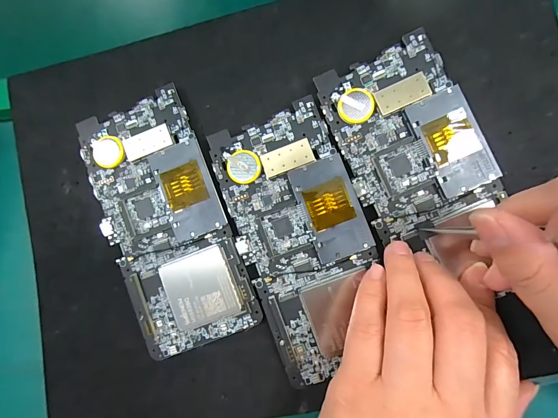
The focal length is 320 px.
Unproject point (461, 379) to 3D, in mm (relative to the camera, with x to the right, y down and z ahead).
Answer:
(72, 68, 132)

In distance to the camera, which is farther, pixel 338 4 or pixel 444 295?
pixel 338 4

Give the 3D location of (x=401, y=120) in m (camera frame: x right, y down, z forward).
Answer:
(0.071, -0.051, 0.189)

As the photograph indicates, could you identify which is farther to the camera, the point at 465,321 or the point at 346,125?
the point at 346,125

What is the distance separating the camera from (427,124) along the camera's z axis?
18.6 centimetres

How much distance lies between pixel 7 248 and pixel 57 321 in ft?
0.29

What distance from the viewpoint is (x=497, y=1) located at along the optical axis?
0.617 feet

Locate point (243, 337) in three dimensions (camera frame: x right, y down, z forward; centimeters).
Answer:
(-2.2, 7.8, 19.4)

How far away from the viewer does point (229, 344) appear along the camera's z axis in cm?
19.5

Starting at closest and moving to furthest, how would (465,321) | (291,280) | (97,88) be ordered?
(465,321), (291,280), (97,88)

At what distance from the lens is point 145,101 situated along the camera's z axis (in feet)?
0.65

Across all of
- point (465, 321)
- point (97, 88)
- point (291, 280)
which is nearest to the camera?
point (465, 321)

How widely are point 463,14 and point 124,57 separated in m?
0.21

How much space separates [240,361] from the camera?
193 mm

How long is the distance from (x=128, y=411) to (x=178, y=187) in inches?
5.45

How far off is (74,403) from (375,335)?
0.19 m

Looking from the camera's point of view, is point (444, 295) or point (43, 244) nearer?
point (444, 295)

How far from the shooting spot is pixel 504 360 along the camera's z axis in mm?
149

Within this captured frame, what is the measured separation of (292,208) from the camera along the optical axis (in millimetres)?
191

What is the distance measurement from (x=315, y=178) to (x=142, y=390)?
16.4 cm

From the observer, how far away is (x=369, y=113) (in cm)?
19.0

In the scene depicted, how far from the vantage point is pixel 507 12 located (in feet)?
0.62
